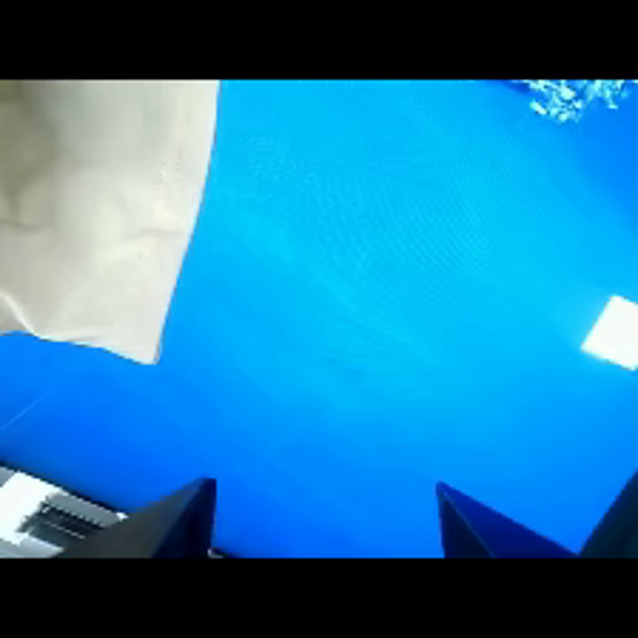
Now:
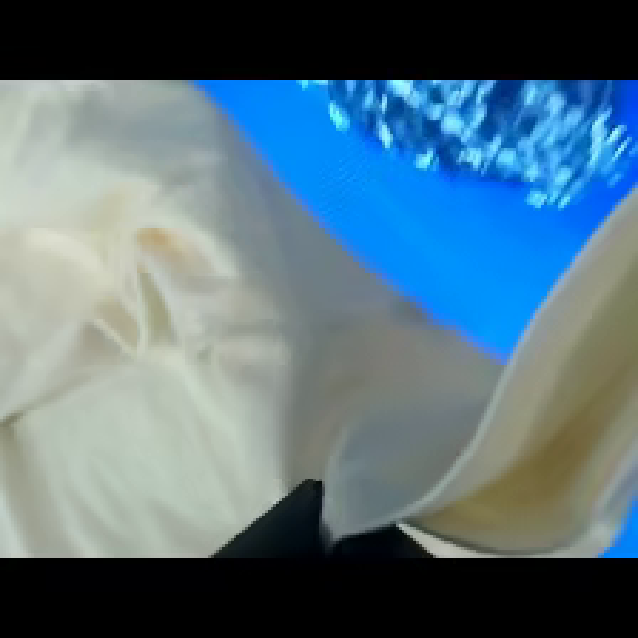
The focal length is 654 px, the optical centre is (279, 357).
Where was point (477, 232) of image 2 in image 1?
[482, 129]
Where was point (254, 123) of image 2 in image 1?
out of view
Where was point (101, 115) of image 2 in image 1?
out of view
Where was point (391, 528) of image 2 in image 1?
on the gripper
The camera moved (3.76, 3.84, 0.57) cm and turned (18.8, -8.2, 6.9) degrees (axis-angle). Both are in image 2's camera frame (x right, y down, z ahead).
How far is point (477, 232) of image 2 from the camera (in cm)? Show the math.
Same point in image 1: (482, 129)
Lens distortion: small
Without the rotation = (482, 129) rotated by (-18.8, 8.2, -6.9) degrees = (557, 319)
Disparity in y = 319 - 232 = 87 px
Pixels from centre = 319 - 357 = -38 px
Depth = (focal length × move down - pixels from centre × move ahead) / disparity = (654 × 3.84 - (-38) × 0.57) / 87 = (2511.36 - (-21.66)) / 87 = 2533.02 / 87 = 29.1 cm
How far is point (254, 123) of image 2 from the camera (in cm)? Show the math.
Same point in image 1: out of view, so can't triangulate
Estimated depth ≈ 30.7 cm
